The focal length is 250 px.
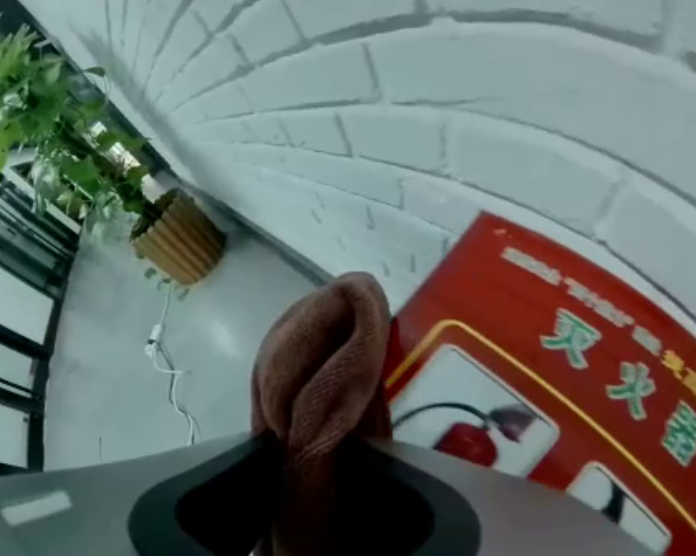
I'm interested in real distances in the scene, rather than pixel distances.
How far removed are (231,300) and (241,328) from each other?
0.549ft

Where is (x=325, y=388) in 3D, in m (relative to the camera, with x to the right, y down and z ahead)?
(-0.008, 0.040, 0.084)

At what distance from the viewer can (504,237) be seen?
125mm

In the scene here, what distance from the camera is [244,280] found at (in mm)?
1048

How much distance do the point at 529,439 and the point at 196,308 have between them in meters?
1.26

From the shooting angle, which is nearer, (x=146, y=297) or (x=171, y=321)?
(x=171, y=321)

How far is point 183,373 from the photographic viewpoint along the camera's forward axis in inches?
34.12

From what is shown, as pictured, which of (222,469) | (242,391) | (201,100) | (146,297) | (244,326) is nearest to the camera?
(222,469)

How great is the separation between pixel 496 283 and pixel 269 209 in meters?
0.68

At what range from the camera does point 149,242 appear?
931 millimetres

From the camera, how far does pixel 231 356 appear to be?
851mm

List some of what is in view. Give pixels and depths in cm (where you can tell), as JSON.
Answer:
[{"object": "folded brown cloth", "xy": [322, 358], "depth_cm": 9.4}, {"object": "box", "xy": [612, 432]}]

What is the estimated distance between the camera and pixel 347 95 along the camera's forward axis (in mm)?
210

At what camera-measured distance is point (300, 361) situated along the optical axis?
0.09 metres

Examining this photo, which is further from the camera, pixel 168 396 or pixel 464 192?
pixel 168 396

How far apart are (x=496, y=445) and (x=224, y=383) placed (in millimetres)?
935

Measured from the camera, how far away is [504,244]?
0.12 metres

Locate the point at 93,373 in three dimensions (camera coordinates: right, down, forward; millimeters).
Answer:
(-1662, 568, 1065)
